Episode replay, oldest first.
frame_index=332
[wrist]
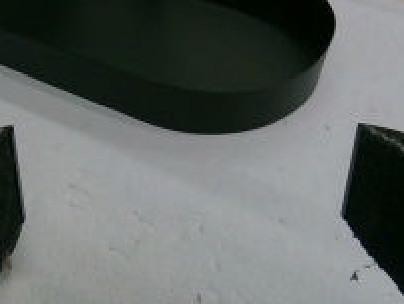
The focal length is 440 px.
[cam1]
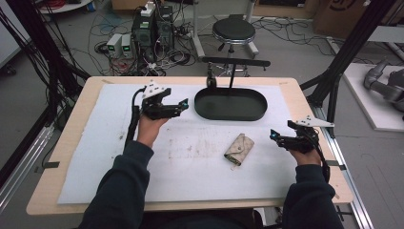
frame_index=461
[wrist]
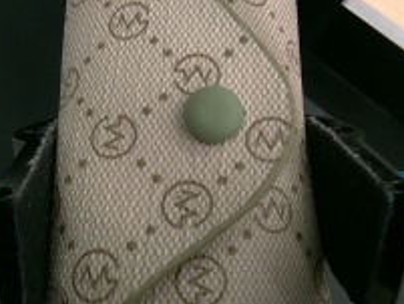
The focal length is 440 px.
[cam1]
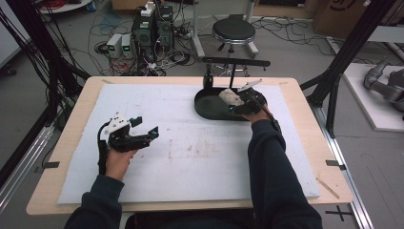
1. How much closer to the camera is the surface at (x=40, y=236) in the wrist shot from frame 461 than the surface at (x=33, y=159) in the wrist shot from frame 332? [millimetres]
133 millimetres.
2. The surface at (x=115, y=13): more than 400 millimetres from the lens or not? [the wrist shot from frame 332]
No.
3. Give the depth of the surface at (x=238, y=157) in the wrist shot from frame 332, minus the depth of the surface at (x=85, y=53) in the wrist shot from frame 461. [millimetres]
133 millimetres.
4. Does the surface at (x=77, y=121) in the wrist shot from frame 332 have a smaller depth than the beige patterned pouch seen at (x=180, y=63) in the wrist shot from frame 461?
No.
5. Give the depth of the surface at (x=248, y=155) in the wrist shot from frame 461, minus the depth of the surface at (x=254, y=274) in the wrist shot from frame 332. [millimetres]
-96 millimetres.
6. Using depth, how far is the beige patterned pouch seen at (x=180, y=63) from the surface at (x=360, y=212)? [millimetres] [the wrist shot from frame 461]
~46 millimetres.
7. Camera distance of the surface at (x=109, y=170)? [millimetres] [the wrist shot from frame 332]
~215 millimetres.
